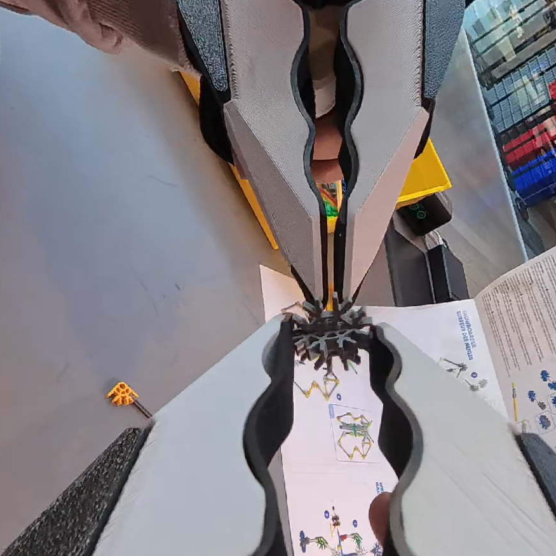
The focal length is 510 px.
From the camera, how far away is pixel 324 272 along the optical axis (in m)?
0.15

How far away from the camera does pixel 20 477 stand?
0.867ft

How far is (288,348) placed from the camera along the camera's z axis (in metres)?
0.12

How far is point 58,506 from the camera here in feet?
0.26

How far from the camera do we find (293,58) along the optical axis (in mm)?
170

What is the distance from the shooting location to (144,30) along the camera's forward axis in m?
0.28

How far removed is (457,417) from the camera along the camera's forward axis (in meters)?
0.09

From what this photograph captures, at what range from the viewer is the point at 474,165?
165.97 inches
